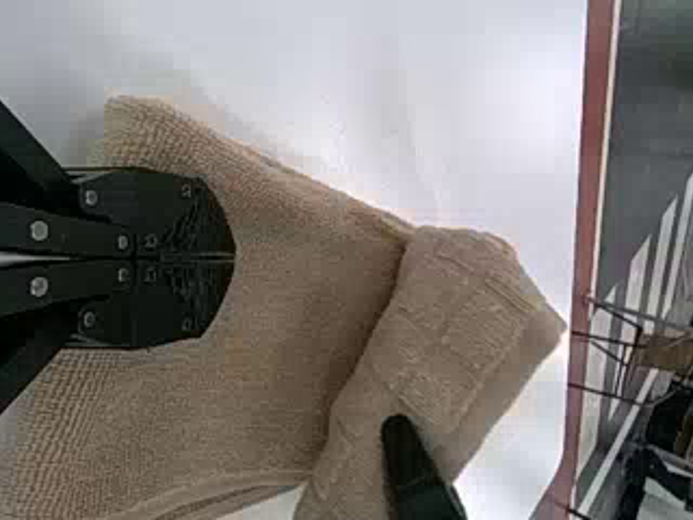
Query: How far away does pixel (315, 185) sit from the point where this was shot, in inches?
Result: 9.2 inches
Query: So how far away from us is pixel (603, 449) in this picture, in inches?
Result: 205.1 inches
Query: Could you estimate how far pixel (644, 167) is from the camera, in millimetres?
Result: 3687 millimetres
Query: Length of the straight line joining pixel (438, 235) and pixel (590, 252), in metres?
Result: 3.469 metres
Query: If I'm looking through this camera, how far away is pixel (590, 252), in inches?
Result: 127.7 inches
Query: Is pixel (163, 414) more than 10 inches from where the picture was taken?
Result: no
